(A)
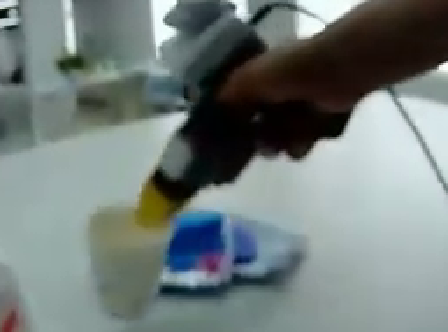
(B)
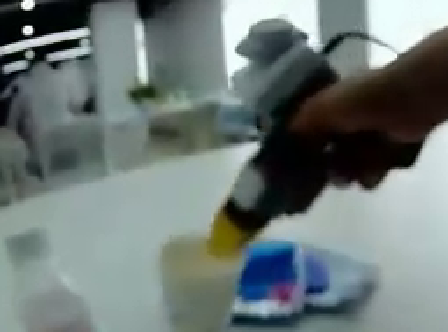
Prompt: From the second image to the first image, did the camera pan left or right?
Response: Right.

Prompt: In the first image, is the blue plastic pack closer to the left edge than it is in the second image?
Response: Yes.

